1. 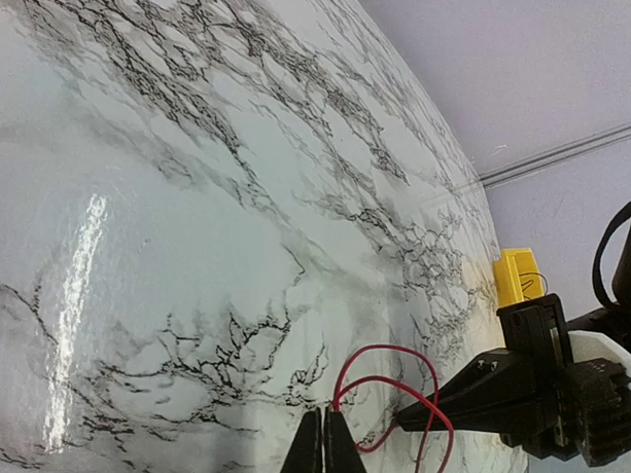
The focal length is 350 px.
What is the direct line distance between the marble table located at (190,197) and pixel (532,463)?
The direct distance between the marble table located at (190,197) and pixel (532,463) works out to 874 millimetres.
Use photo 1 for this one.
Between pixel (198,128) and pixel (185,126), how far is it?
The distance separating pixel (185,126) and pixel (198,128) is roughly 6 millimetres.
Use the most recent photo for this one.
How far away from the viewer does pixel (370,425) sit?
The picture puts pixel (370,425) at a depth of 159 millimetres.
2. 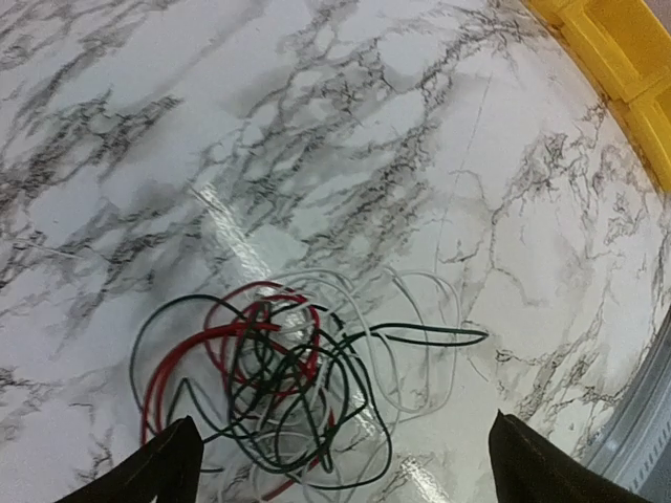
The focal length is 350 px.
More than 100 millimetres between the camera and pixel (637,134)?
yep
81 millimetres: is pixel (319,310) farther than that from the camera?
yep
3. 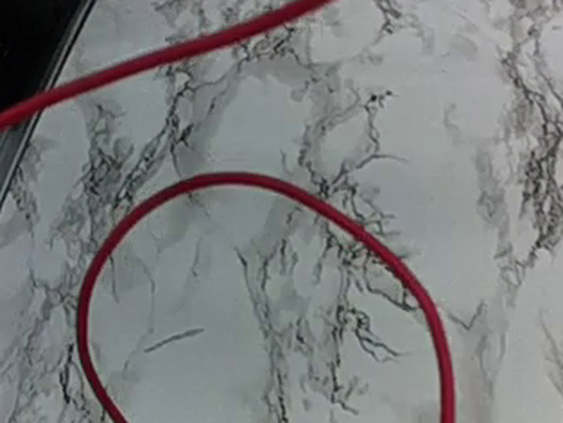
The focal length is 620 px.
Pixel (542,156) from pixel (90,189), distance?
The vector from pixel (542,156) to pixel (90,189) has a length of 255 millimetres.
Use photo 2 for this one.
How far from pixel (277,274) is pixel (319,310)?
Pixel (319,310) and pixel (277,274) sit about 30 millimetres from each other.
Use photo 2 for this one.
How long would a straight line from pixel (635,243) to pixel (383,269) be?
Between pixel (635,243) and pixel (383,269), the distance is 262 millimetres.
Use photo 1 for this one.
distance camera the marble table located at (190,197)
The marble table located at (190,197) has a depth from the camera of 119 millimetres.
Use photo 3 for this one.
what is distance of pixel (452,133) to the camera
The camera sees pixel (452,133) at a depth of 341 millimetres.
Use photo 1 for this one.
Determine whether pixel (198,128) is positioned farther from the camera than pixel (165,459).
yep
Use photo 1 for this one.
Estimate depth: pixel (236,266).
The camera sees pixel (236,266) at a depth of 126 millimetres.
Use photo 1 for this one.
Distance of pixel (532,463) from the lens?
Pixel (532,463) is at a depth of 564 millimetres.
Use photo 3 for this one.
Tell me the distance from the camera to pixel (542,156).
In camera coordinates, pixel (542,156) has a depth of 326 millimetres.
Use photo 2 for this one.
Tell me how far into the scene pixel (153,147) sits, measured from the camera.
Pixel (153,147) sits 186 millimetres from the camera.
